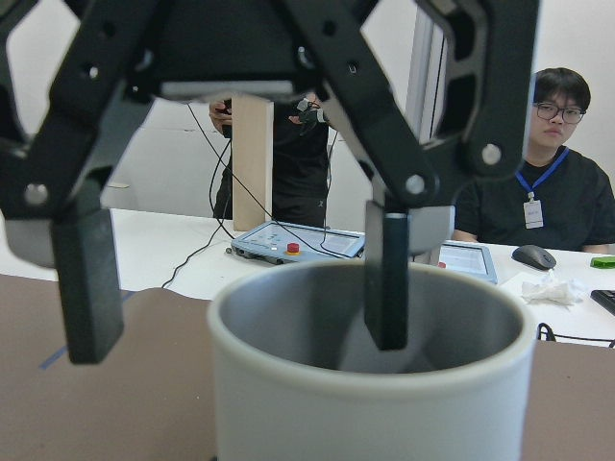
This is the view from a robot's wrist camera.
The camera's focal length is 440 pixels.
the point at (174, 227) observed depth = 127.0 centimetres
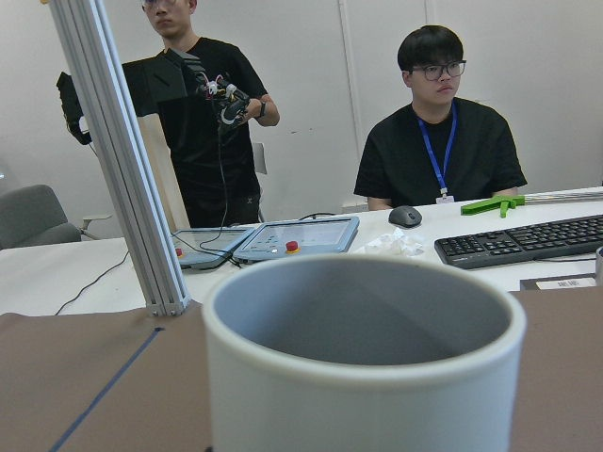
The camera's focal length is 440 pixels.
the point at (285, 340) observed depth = 15.0 centimetres
